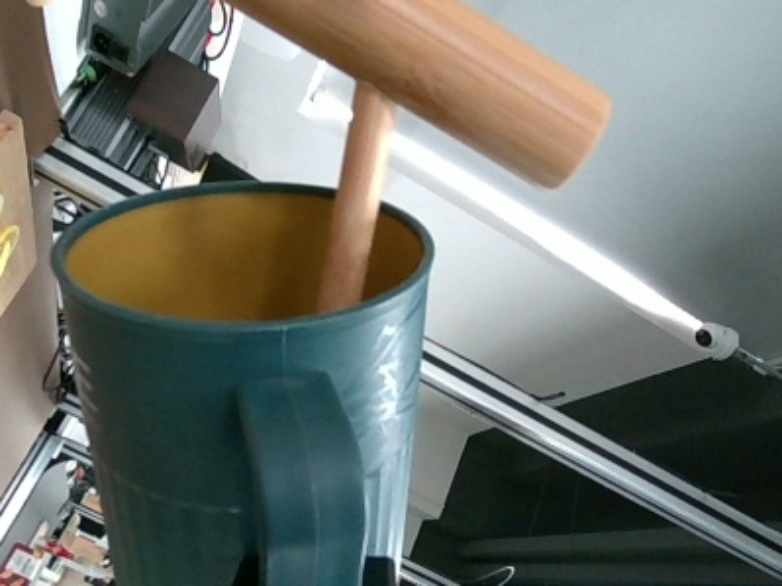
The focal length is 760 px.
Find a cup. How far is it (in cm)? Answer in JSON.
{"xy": [249, 416], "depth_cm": 12.6}
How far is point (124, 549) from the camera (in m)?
0.164
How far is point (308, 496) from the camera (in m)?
0.119
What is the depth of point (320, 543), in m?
0.120
